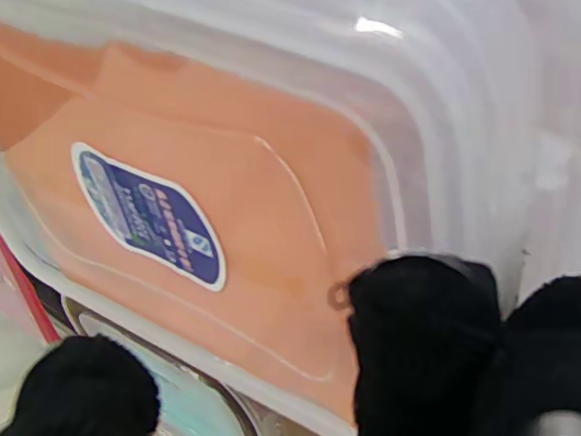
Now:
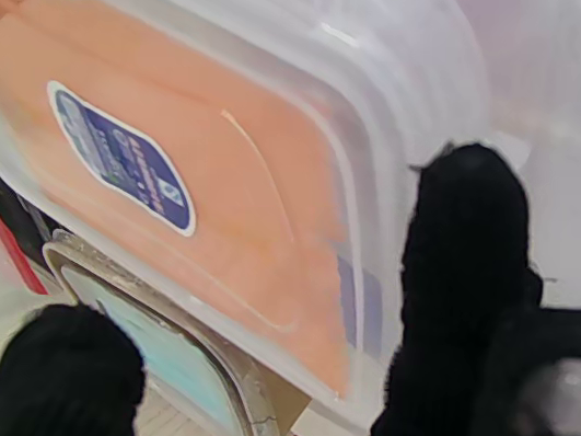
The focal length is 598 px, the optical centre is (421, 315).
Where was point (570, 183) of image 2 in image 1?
out of view
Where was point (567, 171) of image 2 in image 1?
out of view
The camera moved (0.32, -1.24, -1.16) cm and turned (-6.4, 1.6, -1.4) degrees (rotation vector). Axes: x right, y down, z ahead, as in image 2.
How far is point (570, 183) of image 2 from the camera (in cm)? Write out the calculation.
Same point in image 1: out of view, so can't triangulate
Depth by eye ~ 17.7 cm
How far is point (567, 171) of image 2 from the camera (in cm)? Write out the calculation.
Same point in image 1: out of view, so can't triangulate
Depth by eye ~ 17.5 cm
